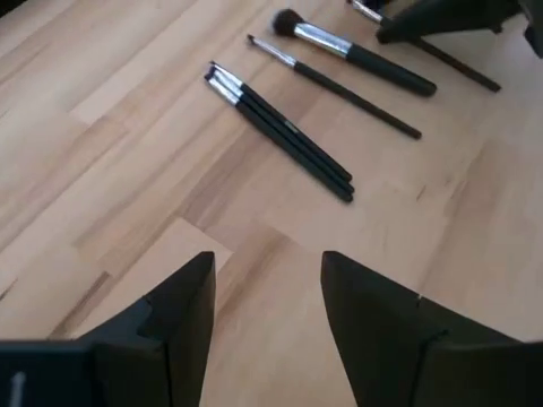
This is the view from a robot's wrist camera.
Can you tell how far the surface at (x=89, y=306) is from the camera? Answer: 0.191m
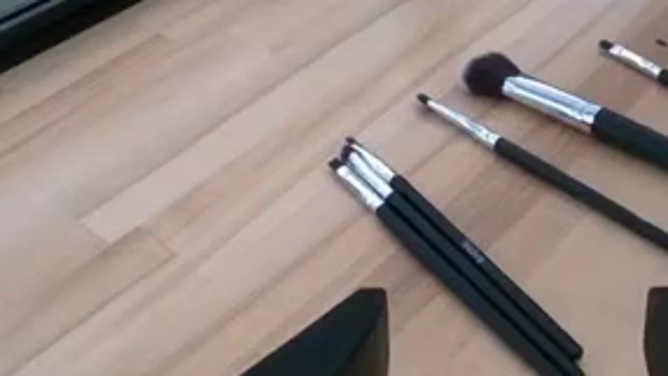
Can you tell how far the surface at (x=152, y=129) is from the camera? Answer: 0.357m
